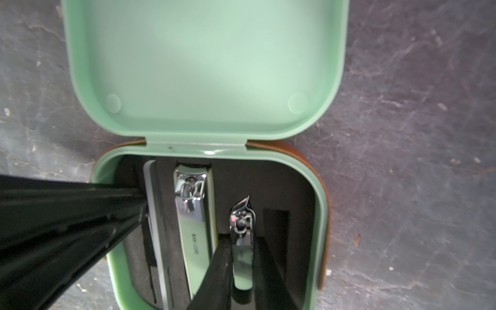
Right now, the black insert at (282, 187) is 39 mm from the gripper tips.
In its own frame, the gripper should go toward the open case at (319, 215) by 34 mm right and 28 mm up.
To reach the large clipper at (194, 215), the hand has to go left.
